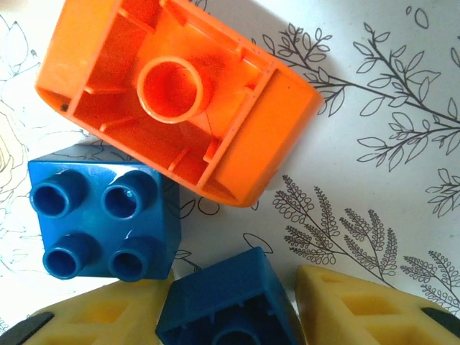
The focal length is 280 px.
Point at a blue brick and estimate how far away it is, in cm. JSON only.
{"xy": [100, 215], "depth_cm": 6.7}
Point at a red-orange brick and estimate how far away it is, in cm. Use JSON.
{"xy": [172, 93], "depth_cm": 7.1}
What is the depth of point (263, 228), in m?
0.09
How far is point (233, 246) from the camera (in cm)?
9.0
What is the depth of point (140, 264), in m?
0.07
